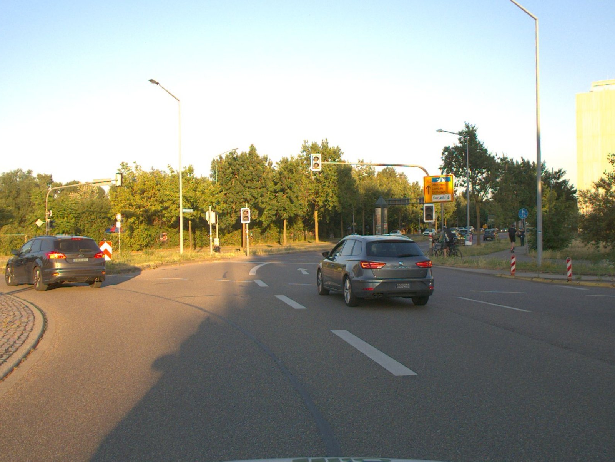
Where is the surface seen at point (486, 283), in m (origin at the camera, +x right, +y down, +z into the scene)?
(5.27, 1.49, 18.27)

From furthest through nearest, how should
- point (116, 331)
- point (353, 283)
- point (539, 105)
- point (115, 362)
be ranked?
point (539, 105), point (353, 283), point (116, 331), point (115, 362)

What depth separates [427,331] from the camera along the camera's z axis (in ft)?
30.8

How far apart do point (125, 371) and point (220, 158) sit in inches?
2480

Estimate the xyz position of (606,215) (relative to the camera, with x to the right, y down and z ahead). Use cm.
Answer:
(1460, -74, 3023)

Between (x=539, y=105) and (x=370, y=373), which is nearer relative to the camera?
(x=370, y=373)

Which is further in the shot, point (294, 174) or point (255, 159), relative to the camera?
point (294, 174)

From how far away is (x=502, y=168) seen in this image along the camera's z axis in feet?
187

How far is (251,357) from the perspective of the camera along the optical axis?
24.5 feet

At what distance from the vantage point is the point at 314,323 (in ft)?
33.4

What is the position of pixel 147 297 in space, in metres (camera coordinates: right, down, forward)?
(-3.85, 1.51, 14.89)

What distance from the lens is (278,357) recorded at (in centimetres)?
739

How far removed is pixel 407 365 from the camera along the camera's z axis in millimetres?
7052

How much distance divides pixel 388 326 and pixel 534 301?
495 cm

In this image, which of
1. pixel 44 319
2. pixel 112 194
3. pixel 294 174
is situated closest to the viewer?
pixel 44 319

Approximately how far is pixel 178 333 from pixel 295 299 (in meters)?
5.15

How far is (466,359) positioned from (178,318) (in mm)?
5506

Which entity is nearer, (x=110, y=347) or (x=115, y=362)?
(x=115, y=362)

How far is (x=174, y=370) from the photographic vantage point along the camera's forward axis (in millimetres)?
6771

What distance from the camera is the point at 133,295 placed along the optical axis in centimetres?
1552

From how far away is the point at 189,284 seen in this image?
18812 mm

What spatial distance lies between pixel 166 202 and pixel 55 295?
149ft

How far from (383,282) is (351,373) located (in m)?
5.15
